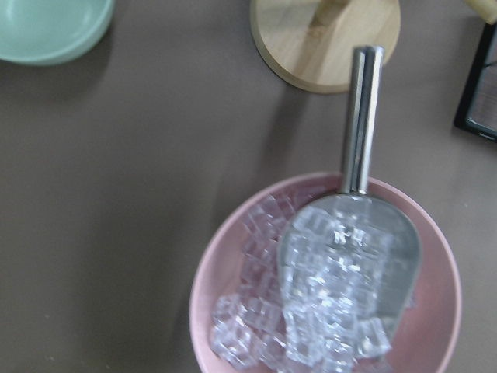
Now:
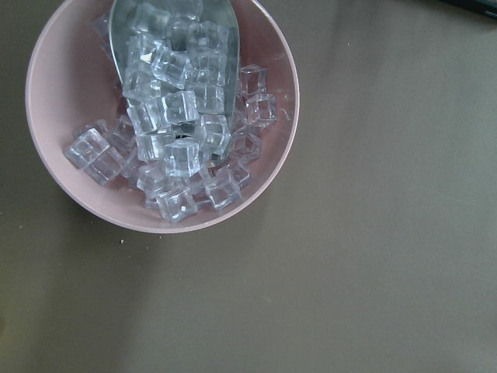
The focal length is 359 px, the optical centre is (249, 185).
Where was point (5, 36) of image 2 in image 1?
[127, 185]
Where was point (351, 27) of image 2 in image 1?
[469, 188]
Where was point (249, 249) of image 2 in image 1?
out of view
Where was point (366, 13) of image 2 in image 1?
[484, 175]
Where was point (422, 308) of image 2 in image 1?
out of view
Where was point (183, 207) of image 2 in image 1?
out of view
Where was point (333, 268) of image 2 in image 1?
out of view
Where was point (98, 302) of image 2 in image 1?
out of view
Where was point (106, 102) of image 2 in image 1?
[234, 268]
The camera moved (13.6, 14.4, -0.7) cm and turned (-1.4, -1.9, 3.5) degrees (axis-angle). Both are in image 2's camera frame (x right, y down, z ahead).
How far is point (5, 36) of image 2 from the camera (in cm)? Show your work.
Match in image 1: (127, 185)
Lens distortion: small
Corrected for the turn = (127, 185) rotated by (1.4, 1.9, -3.5) degrees = (140, 183)
Shift in y = 183 - 36 = 147 px
Pixels from centre = 183 - 185 = -2 px
Depth = (focal length * move down - pixels from centre * move ahead) / shift = (359 * 14.4 - (-2) * (-0.7)) / 147 = (5169.6 - 1.4) / 147 = 5168.2 / 147 = 35.2 cm
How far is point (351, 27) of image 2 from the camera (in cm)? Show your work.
Match in image 1: (469, 188)
Lens distortion: small
Corrected for the turn = (469, 188) rotated by (1.4, 1.9, -3.5) degrees = (485, 165)
Shift in y = 165 - 27 = 138 px
Pixels from centre = 165 - 185 = -20 px
Depth = (focal length * move down - pixels from centre * move ahead) / shift = (359 * 14.4 - (-20) * (-0.7)) / 138 = (5169.6 - 14) / 138 = 5155.6 / 138 = 37.4 cm
